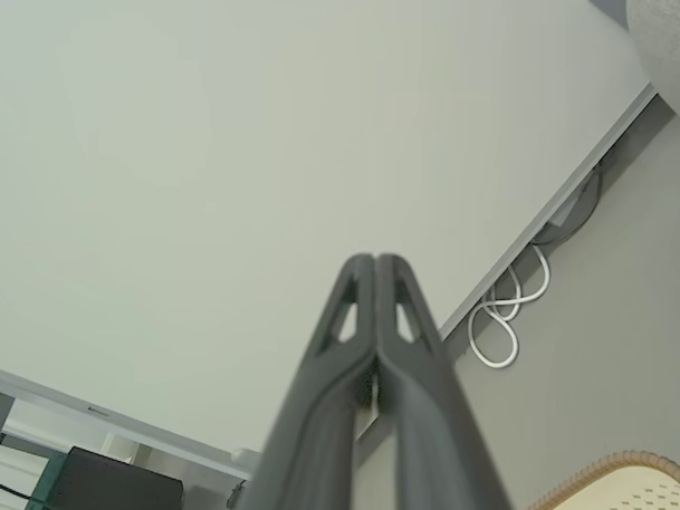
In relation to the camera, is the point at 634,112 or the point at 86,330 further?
the point at 86,330

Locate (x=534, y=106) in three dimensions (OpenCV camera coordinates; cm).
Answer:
(25.6, -19.6, 70.2)

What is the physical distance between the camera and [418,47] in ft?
2.17

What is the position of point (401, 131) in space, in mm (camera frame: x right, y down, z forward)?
(81, -164, 716)

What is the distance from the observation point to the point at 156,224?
0.78 m

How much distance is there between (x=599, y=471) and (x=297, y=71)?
538 mm

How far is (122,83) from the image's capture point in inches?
26.70

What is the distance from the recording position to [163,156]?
28.68 inches

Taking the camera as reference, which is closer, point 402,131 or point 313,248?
point 402,131

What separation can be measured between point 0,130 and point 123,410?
500mm

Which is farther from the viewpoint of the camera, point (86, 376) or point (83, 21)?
point (86, 376)

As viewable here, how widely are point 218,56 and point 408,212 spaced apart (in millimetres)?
323

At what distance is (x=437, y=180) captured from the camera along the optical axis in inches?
29.69

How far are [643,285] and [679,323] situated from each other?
79 mm

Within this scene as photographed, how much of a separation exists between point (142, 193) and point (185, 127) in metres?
0.12

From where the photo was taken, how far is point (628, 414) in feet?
1.97

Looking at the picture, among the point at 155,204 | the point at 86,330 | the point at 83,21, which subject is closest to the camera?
the point at 83,21

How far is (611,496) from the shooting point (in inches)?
17.37

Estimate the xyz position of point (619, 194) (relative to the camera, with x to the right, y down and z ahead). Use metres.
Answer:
(0.406, -0.088, 0.766)

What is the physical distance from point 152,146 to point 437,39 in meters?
0.39

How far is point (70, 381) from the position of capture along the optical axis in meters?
0.93

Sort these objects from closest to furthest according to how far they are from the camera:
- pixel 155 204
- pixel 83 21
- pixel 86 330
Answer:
pixel 83 21 < pixel 155 204 < pixel 86 330

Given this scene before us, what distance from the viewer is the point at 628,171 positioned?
76.9 centimetres
